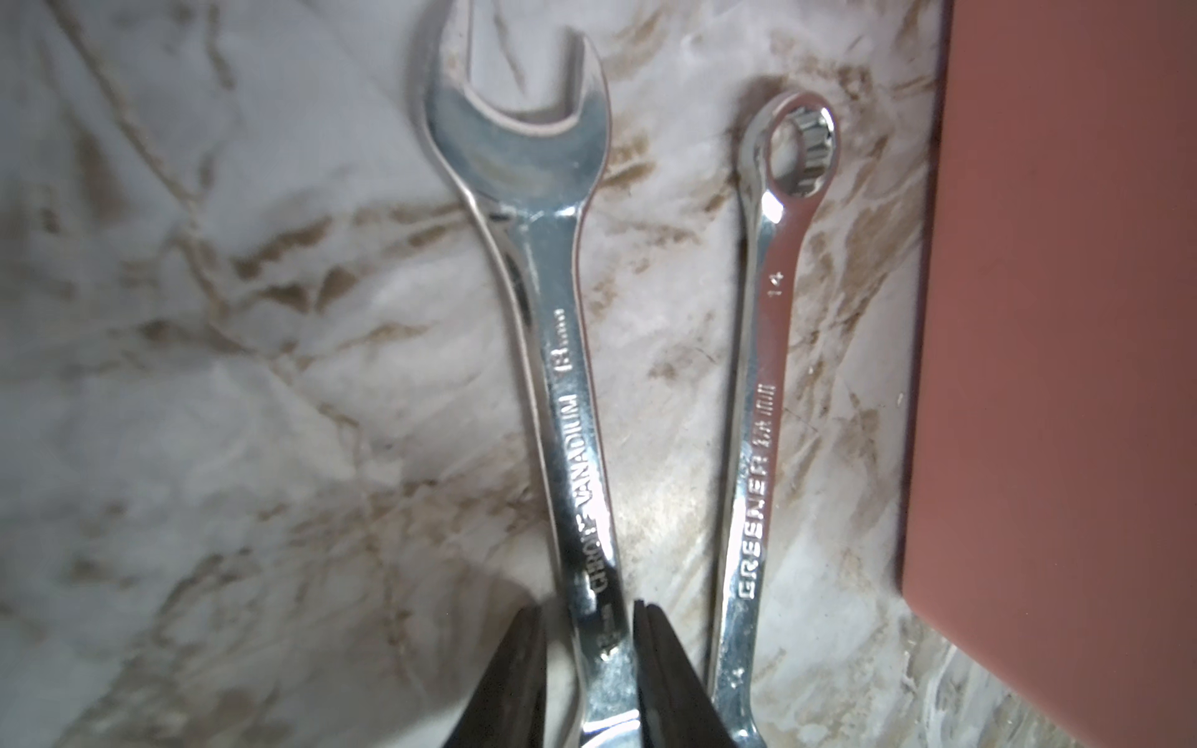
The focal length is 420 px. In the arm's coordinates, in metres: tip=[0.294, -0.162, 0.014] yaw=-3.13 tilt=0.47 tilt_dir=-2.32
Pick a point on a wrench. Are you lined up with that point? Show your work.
Wrench: pixel (525, 169)
Where the gripper would land: (592, 626)
Offset right in the picture ≈ -0.013 m
Offset up in the picture ≈ 0.090 m
Picture right, in the arm's axes = (cos(yaw), sin(yaw)) = (cos(-3.13), sin(-3.13)) = (-1.000, -0.012)
Picture up, in the arm's axes = (-sin(yaw), cos(yaw)) = (0.012, -1.000)
Move = offset right * picture right + offset up * picture up = -0.013 * (-1.000, -0.012) + 0.090 * (0.012, -1.000) = (0.014, -0.090) m
Goal = tip + move = (0.294, -0.162) + (0.014, -0.090) = (0.308, -0.252) m
Distance to move = sqrt(0.014^2 + (-0.090)^2) = 0.091 m
Lined up (within 0.02 m)? 0.091 >= 0.02, so no
